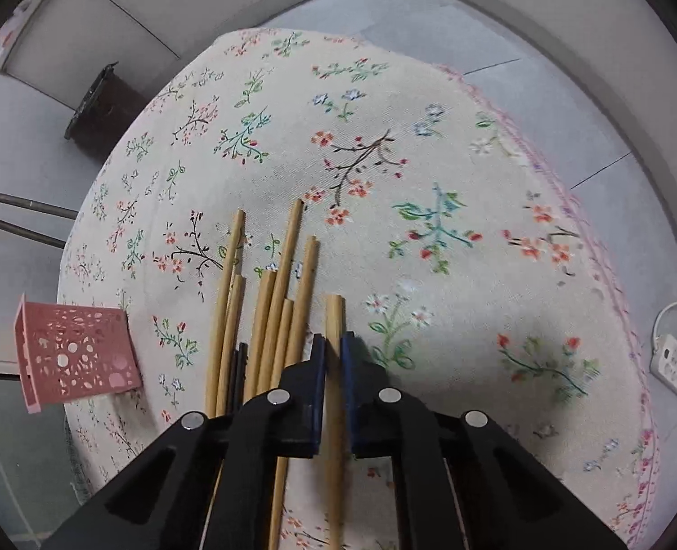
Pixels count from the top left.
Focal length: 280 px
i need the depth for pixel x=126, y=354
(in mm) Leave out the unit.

167

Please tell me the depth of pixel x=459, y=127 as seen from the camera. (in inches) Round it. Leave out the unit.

5

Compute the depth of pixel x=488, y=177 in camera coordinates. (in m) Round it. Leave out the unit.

0.11

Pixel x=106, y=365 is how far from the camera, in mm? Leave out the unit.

145

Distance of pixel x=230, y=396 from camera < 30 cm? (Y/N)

Y.

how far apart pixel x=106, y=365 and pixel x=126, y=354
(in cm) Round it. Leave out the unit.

2

